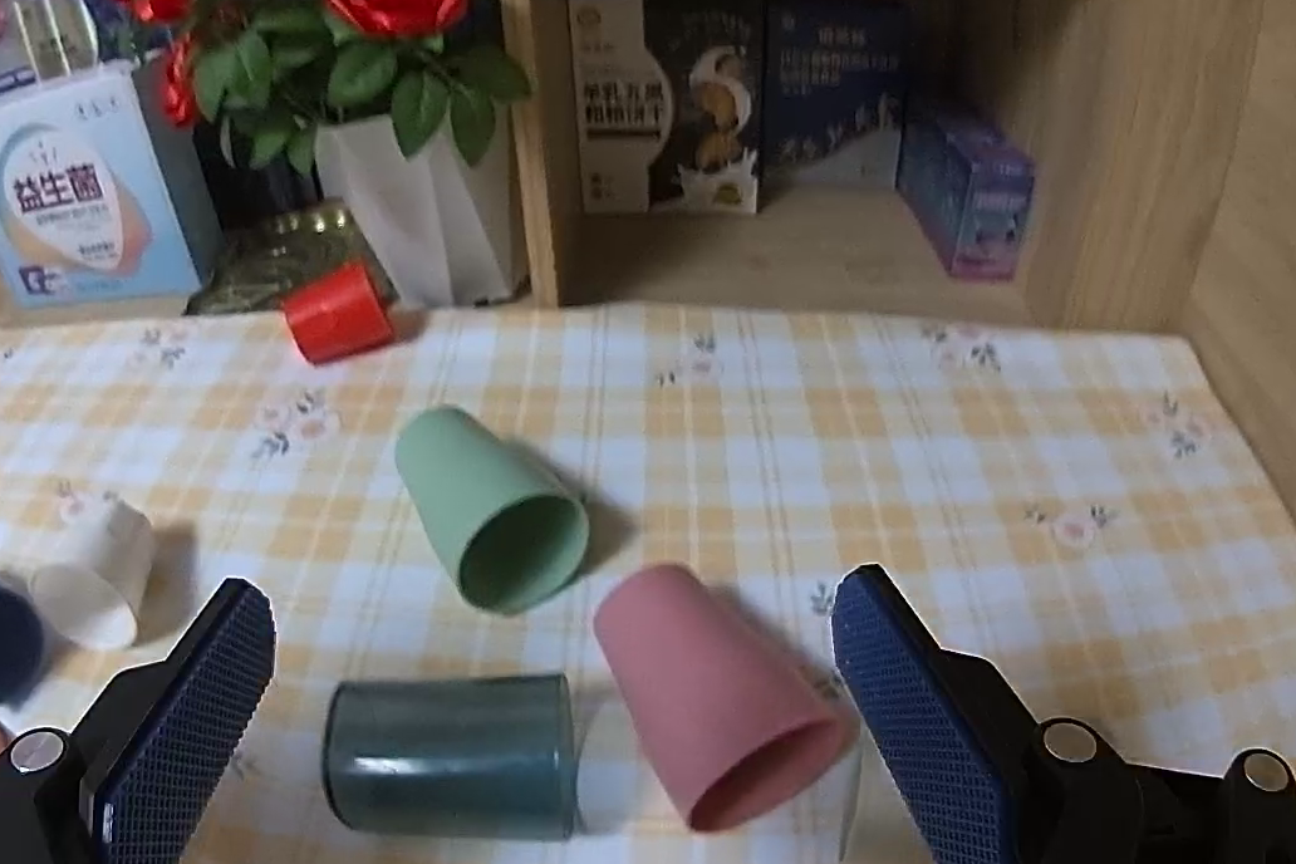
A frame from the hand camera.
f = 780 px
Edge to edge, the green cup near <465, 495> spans 6.3cm.
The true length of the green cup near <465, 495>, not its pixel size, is 11.4cm.
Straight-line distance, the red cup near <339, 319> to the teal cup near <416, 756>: 33.7cm.
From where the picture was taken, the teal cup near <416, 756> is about 25.0cm away.
